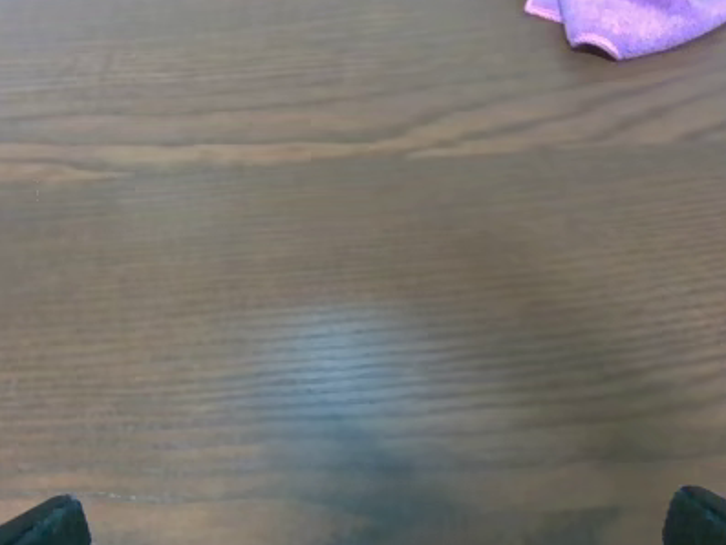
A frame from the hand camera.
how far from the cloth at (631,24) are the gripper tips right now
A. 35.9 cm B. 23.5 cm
A.

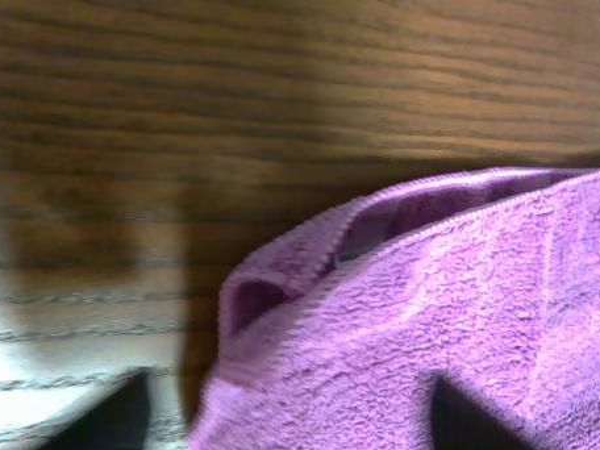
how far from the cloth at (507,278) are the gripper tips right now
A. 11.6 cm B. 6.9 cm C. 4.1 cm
A.

